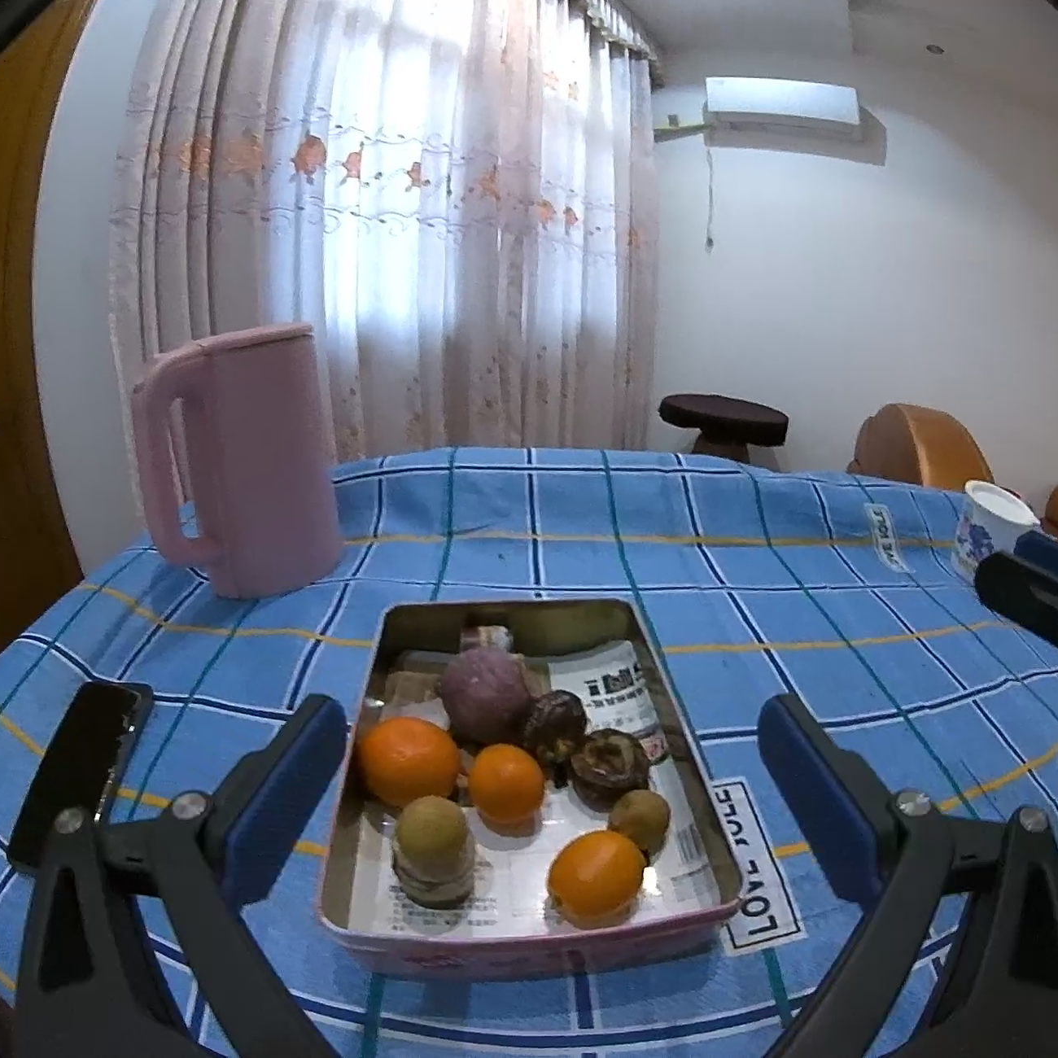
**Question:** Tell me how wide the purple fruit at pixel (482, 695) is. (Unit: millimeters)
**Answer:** About 48 mm.

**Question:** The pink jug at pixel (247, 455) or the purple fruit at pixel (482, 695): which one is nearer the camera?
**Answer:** The purple fruit is closer to the camera.

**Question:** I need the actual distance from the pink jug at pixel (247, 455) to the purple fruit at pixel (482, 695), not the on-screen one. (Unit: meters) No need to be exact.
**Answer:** Around 0.26 m.

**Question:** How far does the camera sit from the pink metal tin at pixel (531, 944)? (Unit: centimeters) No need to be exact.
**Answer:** Approximately 12 cm.

